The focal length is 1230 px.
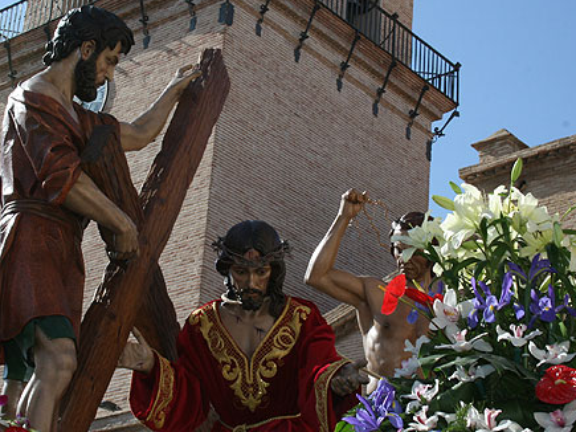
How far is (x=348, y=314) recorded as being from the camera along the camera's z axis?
1661 cm

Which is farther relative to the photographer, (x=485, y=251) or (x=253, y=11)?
(x=253, y=11)

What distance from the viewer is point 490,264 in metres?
3.85

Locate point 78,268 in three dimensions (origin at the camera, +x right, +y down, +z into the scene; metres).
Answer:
(-0.80, 0.20, 4.69)

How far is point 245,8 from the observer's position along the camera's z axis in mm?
20318

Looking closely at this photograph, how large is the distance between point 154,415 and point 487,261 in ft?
5.94

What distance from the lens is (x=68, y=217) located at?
15.4 feet

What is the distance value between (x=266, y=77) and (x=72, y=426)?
644 inches

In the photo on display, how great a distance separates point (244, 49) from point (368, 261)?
4.35 m

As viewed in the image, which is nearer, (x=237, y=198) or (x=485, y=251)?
(x=485, y=251)

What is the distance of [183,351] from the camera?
5352 millimetres

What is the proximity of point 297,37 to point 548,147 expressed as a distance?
4.76 meters

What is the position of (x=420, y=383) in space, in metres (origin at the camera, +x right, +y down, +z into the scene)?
(0.38, 0.48, 3.55)

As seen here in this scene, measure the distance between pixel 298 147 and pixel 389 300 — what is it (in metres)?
17.1

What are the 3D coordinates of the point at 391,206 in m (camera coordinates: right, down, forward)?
(1.88, -0.18, 22.44)

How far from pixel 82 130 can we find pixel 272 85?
1584 centimetres

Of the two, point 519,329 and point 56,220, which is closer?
point 519,329

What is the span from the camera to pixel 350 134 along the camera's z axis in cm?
2204

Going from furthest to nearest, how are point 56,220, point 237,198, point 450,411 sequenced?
point 237,198 → point 56,220 → point 450,411

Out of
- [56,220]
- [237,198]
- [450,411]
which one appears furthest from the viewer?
[237,198]

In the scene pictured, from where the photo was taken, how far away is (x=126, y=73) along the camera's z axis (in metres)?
21.4

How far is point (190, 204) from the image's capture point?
19.2 m

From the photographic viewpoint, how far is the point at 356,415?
3.60 metres
